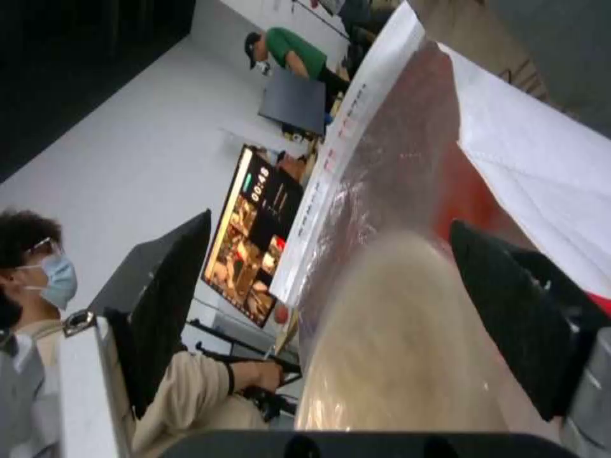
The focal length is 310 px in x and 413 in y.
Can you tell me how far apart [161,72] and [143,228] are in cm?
263.8

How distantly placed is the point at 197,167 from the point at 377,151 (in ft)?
13.666

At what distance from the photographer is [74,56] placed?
386.2cm

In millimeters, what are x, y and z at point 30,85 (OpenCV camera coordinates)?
(-2991, -1166, 3311)

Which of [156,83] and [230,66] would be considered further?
[230,66]

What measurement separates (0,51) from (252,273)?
3564 millimetres

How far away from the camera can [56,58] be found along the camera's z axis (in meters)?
3.646

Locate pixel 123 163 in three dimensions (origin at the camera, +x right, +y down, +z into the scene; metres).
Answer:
(-2.198, -0.593, 3.683)

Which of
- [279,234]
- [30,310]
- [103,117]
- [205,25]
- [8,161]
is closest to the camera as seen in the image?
[30,310]

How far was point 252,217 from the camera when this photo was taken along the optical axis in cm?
131.1

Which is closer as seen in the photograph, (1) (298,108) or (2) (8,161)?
(1) (298,108)

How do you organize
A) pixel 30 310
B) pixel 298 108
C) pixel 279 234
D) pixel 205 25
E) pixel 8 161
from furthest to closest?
pixel 205 25 → pixel 8 161 → pixel 298 108 → pixel 279 234 → pixel 30 310

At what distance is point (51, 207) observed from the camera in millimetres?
2995

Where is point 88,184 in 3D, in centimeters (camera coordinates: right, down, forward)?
(-237.0, -36.4, 332.2)

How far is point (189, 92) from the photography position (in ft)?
16.515

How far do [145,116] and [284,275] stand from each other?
184.57 inches

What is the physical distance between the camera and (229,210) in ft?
4.308

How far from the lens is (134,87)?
4.555m

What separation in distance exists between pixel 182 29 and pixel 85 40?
7.225 ft

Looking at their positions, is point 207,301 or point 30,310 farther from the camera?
point 207,301

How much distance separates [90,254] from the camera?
2916 millimetres

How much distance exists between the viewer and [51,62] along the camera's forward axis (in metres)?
3.575

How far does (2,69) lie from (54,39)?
0.789 meters
